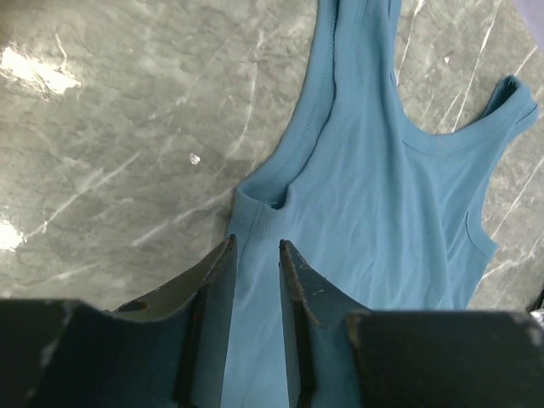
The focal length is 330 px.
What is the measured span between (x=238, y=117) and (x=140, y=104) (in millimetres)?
61

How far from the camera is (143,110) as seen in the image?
19.1 centimetres

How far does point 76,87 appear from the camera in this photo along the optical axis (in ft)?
0.57

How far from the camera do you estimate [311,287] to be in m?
0.09

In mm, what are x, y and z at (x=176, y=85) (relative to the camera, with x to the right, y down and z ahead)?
(-56, -71, 196)

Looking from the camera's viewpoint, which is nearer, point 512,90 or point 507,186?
point 512,90

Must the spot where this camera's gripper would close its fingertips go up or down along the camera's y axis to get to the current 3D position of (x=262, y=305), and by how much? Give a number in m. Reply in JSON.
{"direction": "down", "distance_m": 0.062}

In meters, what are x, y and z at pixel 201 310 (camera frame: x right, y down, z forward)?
(-0.017, 0.025, 0.081)

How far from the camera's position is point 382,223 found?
1.027ft

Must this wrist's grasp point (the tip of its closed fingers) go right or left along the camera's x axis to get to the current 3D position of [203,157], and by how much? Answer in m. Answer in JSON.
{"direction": "left", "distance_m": 0.037}

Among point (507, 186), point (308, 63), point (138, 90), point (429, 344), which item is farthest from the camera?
point (507, 186)

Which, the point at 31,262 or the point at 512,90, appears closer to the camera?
the point at 31,262

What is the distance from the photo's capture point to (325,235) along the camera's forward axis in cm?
28.1

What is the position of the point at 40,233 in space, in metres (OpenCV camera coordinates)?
(-0.127, 0.015, 0.181)

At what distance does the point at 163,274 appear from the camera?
8.72 inches

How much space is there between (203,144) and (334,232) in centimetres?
13.7

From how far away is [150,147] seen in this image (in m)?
0.20

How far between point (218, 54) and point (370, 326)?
0.672 ft

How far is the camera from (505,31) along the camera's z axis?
0.33 metres

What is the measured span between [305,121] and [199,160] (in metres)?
0.09

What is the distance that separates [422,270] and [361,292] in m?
0.09

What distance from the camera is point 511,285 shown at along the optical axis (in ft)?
1.59

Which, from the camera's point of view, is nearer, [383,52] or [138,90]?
[138,90]

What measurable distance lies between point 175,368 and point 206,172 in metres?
0.17

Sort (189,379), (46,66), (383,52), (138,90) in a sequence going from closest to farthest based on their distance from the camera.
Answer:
(189,379), (46,66), (138,90), (383,52)

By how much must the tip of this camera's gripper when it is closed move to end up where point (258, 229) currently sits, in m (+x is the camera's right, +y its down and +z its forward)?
(-0.003, -0.001, 0.089)

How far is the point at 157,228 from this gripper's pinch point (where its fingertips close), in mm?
91
